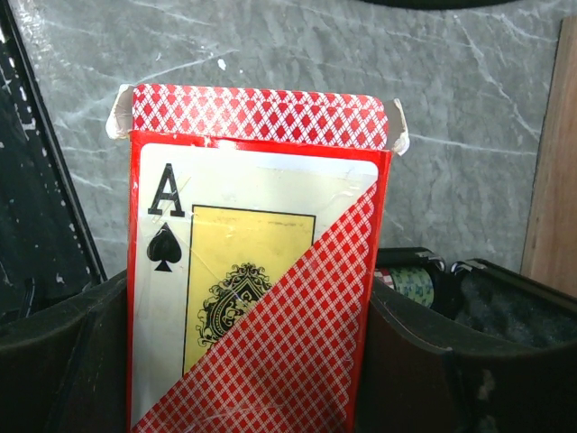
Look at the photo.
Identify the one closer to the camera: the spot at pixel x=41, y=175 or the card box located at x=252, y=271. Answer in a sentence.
The card box located at x=252, y=271 is nearer.
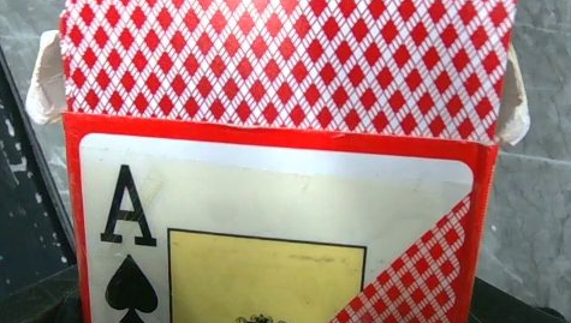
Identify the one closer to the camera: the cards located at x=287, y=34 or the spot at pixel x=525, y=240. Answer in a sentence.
The cards located at x=287, y=34 is nearer.
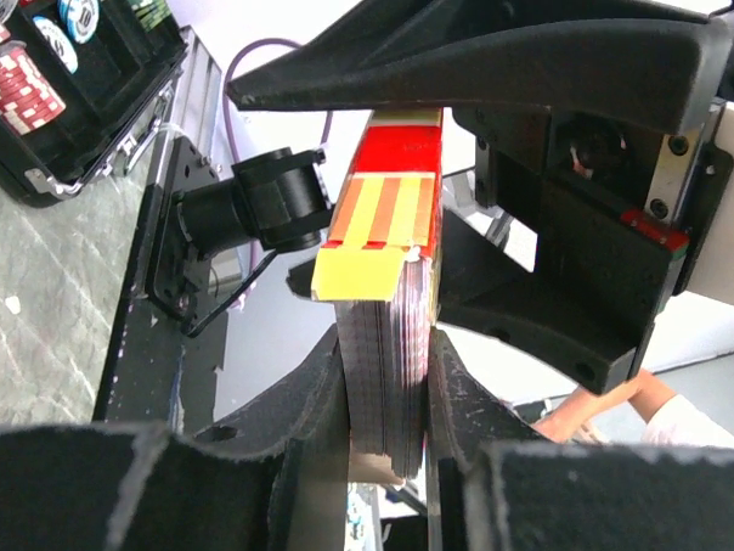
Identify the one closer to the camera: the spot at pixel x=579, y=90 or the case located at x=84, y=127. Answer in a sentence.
The spot at pixel x=579, y=90 is nearer.
